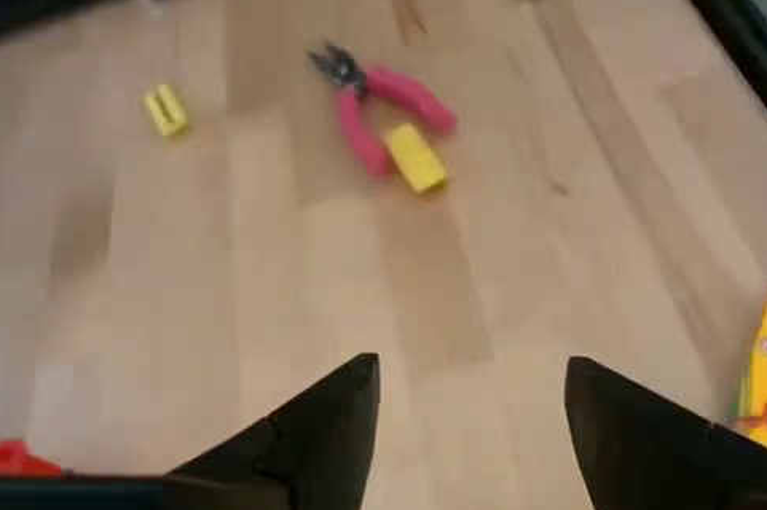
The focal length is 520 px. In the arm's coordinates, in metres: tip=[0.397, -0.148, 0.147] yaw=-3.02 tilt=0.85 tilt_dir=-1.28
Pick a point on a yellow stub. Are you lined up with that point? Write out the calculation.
Yellow stub: at (415, 155)
Spot straight below the gripper: (509, 476)
Gap right in the image ≈ -0.043 m
Gap up in the image ≈ 0.188 m
Image right, in the arm's axes = (cos(yaw), sin(yaw)) = (cos(-3.02), sin(-3.02)) = (-0.993, -0.121)
Image up, in the arm's axes = (-sin(yaw), cos(yaw)) = (0.121, -0.993)
Move = gap right * image right + gap up * image up = -0.043 * (-0.993, -0.121) + 0.188 * (0.121, -0.993) = (0.065, -0.181) m
Goal = tip + move = (0.397, -0.148) + (0.065, -0.181) = (0.462, -0.329) m
Length of the move = sqrt(0.065^2 + (-0.181)^2) = 0.192 m
Lined up (within 0.02 m)? 0.192 >= 0.02, so no
